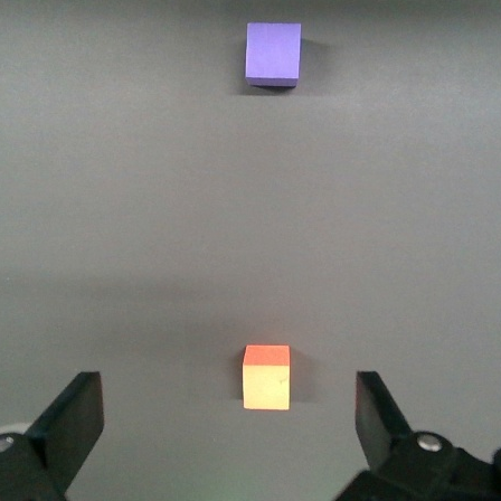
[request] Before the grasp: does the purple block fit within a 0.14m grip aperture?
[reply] yes
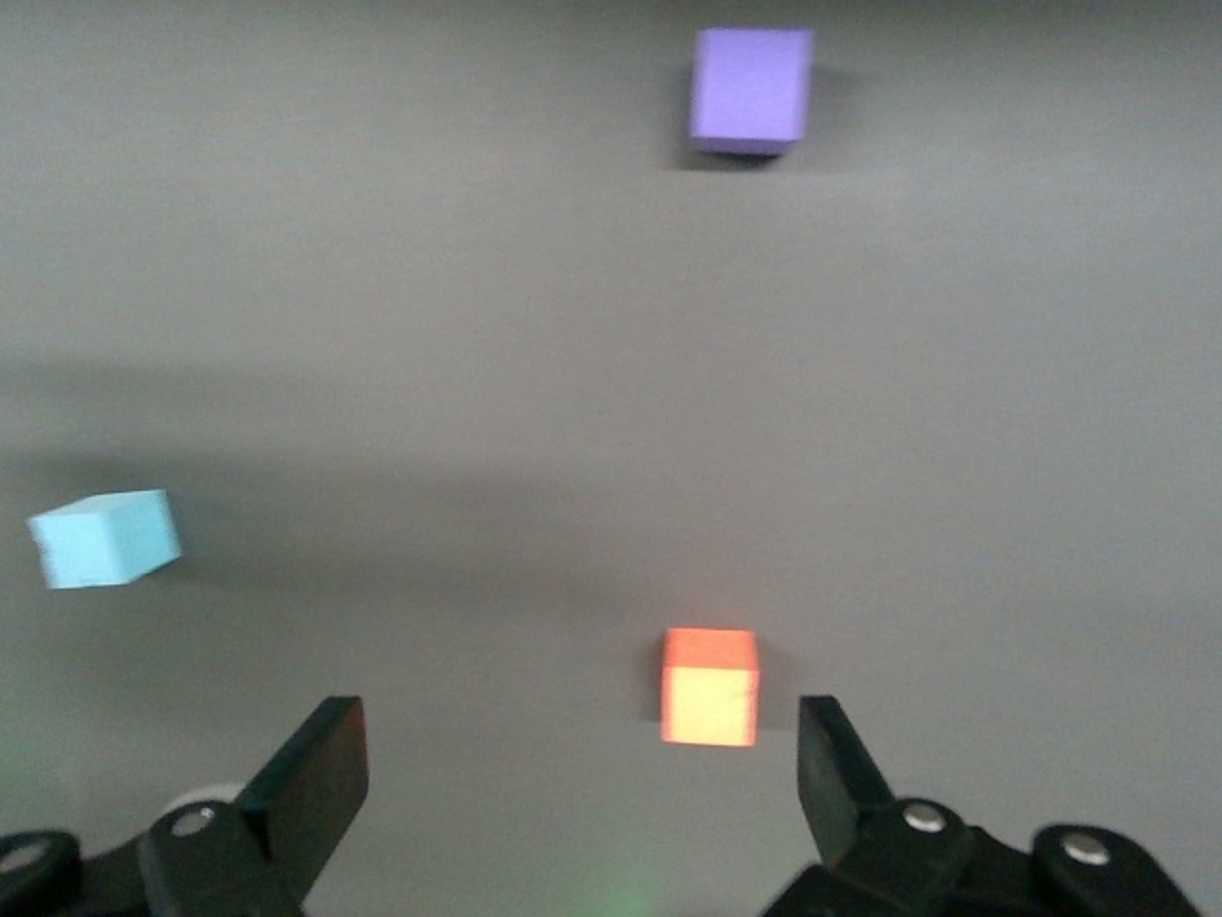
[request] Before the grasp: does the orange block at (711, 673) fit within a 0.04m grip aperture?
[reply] no
